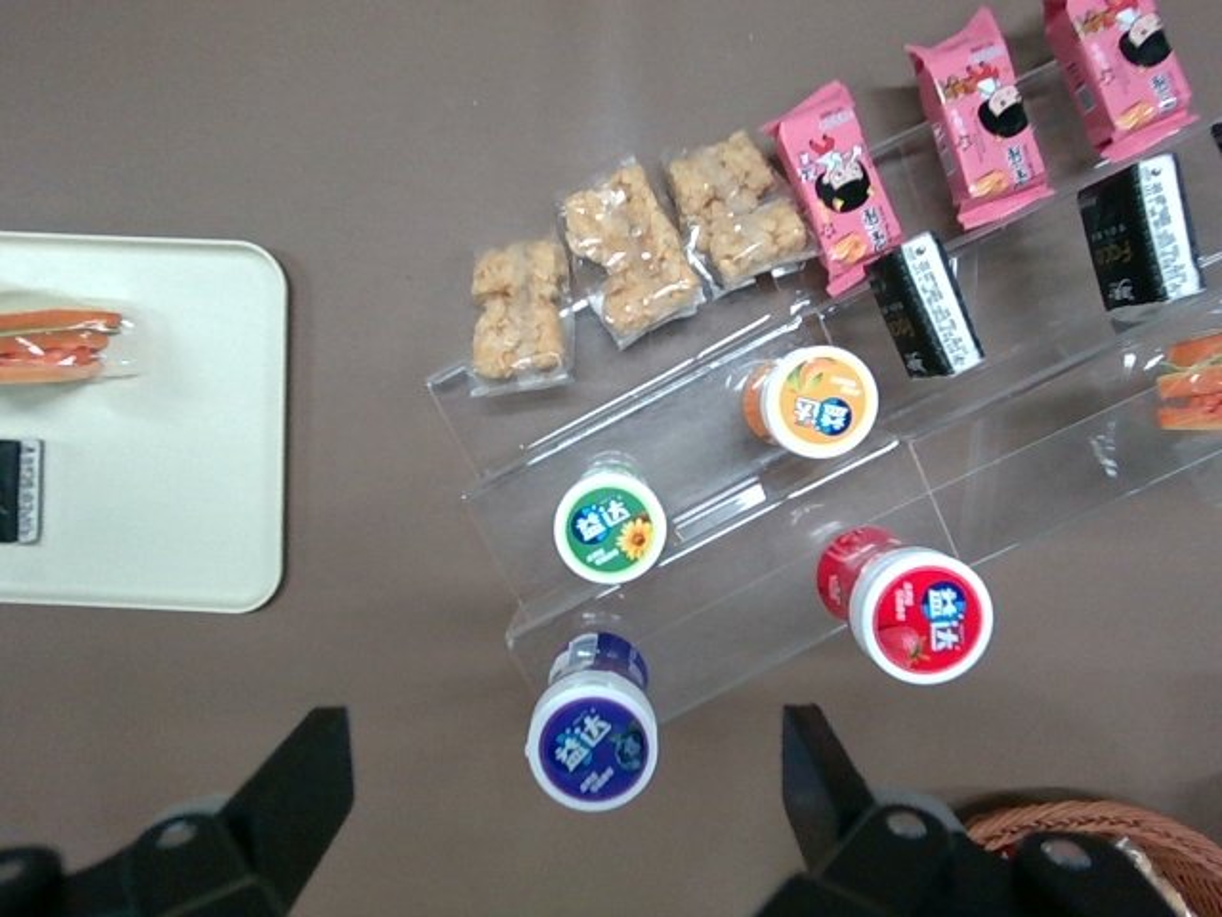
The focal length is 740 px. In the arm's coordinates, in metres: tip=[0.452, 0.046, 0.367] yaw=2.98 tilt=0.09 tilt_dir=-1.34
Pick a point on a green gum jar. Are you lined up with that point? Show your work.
Green gum jar: at (611, 526)
Where the gripper would land: (616, 548)
Offset right in the image ≈ -0.002 m
Offset up in the image ≈ 0.011 m
Image right, in the arm's axes = (cos(yaw), sin(yaw)) = (cos(2.98), sin(2.98)) = (-0.987, 0.161)
Image up, in the arm's axes = (-sin(yaw), cos(yaw)) = (-0.161, -0.987)
Move = offset right × image right + offset up × image up = -0.002 × (-0.987, 0.161) + 0.011 × (-0.161, -0.987) = (0.000, -0.011) m
Target = tip + move = (0.452, 0.046) + (0.000, -0.011) = (0.452, 0.035) m
Distance to move = √(0.000² + (-0.011)²) = 0.011 m
Lined up (within 0.02 m)? 0.011 < 0.02, so yes
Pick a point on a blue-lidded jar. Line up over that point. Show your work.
Blue-lidded jar: at (594, 734)
Where the gripper would land: (616, 548)
Offset right in the image ≈ -0.007 m
Offset up in the image ≈ -0.067 m
Image right, in the arm's axes = (cos(yaw), sin(yaw)) = (cos(2.98), sin(2.98)) = (-0.987, 0.161)
Image up, in the arm's axes = (-sin(yaw), cos(yaw)) = (-0.161, -0.987)
Move = offset right × image right + offset up × image up = -0.007 × (-0.987, 0.161) + (-0.067) × (-0.161, -0.987) = (0.018, 0.065) m
Target = tip + move = (0.452, 0.046) + (0.018, 0.065) = (0.470, 0.111) m
Distance to move = √(0.018² + 0.065²) = 0.067 m
Already lined up (within 0.02 m)? 0.067 ≥ 0.02, so no
